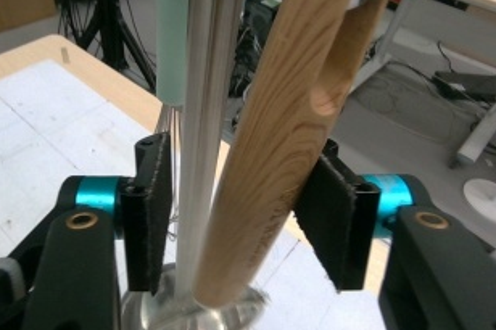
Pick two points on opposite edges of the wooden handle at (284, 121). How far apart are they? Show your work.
Real span ≈ 2.1 cm
Opposite edges: (245, 105), (325, 139)
Apparent span = √((325 - 245)² + (139 - 105)²) = 87 px
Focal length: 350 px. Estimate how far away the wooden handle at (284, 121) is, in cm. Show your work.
Distance from the camera = focal length · real span / apparent span = 350 · 2.1 / 87 = 8.4 cm
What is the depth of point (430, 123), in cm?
164.2
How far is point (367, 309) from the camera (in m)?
0.402
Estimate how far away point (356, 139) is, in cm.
154.4
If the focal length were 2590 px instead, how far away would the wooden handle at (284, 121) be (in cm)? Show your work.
Distance from the camera = focal length · real span / apparent span = 2590 · 2.1 / 87 = 62.5 cm
